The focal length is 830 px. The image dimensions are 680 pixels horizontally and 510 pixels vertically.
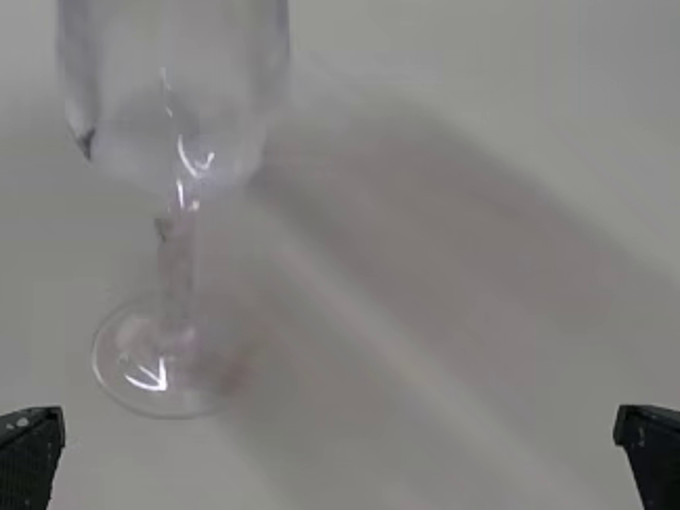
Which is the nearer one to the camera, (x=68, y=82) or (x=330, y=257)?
(x=68, y=82)

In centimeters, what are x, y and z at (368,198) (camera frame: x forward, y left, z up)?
(42.7, -1.3, 2.8)

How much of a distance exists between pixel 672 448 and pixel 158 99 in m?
0.174

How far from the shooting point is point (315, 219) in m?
0.407

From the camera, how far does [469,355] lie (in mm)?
356

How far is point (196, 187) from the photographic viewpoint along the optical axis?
249 millimetres

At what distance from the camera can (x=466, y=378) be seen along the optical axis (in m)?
0.345

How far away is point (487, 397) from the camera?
13.35 inches

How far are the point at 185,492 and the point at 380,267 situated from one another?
0.150 meters

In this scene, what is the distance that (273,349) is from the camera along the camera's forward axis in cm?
33.9

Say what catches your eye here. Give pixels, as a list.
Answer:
- wine glass (175, 122)

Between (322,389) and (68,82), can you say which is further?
(322,389)

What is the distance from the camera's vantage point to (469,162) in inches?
18.40

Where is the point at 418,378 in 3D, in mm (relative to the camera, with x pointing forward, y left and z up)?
(341, -32, -51)

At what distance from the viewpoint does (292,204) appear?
0.413 m

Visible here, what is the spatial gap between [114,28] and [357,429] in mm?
171

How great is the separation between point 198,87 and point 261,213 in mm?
174
